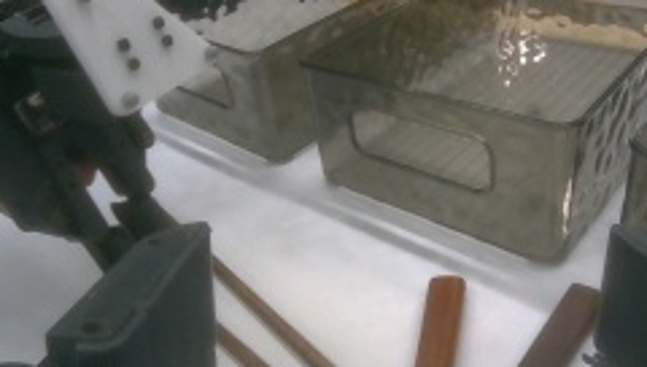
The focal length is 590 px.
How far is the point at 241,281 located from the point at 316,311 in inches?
1.77

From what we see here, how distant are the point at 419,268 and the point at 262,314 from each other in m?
0.08

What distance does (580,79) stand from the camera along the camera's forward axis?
1.346 ft

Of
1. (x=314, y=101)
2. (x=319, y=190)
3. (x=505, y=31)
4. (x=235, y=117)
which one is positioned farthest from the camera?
(x=505, y=31)

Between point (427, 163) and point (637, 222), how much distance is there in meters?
0.14

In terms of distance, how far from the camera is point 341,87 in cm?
30.0

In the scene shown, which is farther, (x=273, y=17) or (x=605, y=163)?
(x=273, y=17)

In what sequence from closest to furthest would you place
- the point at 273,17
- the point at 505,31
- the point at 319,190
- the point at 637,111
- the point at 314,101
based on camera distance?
1. the point at 637,111
2. the point at 314,101
3. the point at 319,190
4. the point at 505,31
5. the point at 273,17

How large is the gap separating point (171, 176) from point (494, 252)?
215 millimetres

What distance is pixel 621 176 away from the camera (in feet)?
0.98

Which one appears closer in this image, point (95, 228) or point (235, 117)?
point (95, 228)

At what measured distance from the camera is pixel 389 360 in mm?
239

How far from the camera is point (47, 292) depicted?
0.31 m

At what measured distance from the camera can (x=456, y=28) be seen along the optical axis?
42.7cm

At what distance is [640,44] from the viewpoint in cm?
43.5

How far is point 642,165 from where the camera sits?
207mm

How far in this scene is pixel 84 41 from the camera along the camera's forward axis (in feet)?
0.68

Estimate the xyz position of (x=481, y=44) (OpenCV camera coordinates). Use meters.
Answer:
(0.124, -0.108, 0.461)

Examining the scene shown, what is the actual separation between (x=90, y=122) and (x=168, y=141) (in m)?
0.17

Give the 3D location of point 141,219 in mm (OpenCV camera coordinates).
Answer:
(-87, 18, 286)

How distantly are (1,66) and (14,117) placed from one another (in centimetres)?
2.0

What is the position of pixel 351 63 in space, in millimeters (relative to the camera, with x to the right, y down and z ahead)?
(17, -70, 348)

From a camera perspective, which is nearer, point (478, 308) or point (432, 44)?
point (478, 308)
